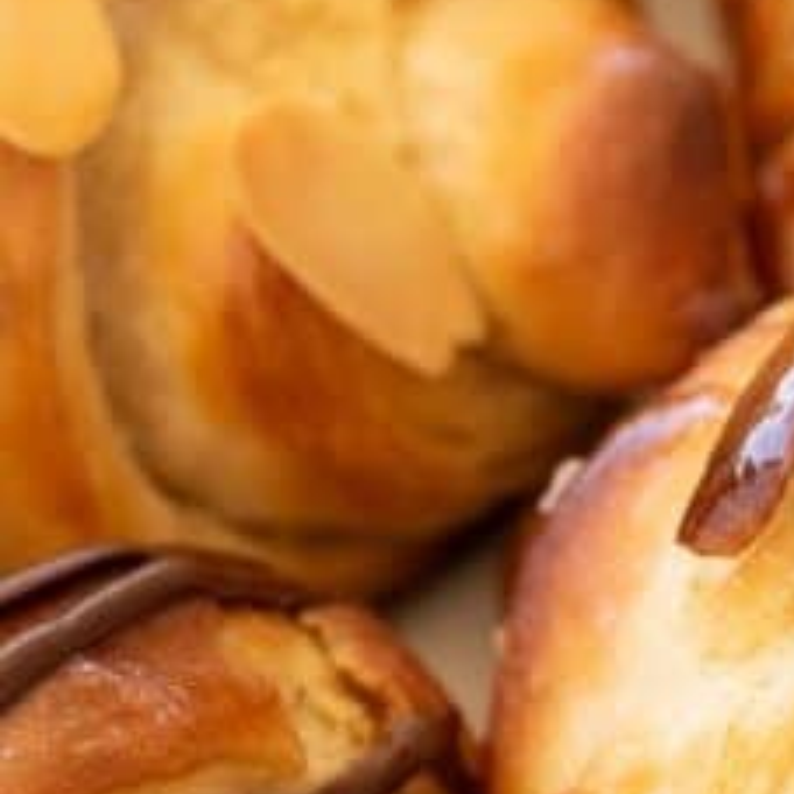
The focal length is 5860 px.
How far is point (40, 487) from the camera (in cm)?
43.3
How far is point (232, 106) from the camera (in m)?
0.45
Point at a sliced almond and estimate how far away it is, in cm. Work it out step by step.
Position in the image: (355, 236)
Endpoints: (253, 113), (456, 358)
Size in the image = √((456 − 253)² + (358 − 113)²) = 318 px
Real size ≈ 2.4 cm
Distance from the camera = focal length × real size ÷ size in the image = 5860 × 2.4 ÷ 318 = 44.2 cm
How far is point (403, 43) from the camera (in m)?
0.46
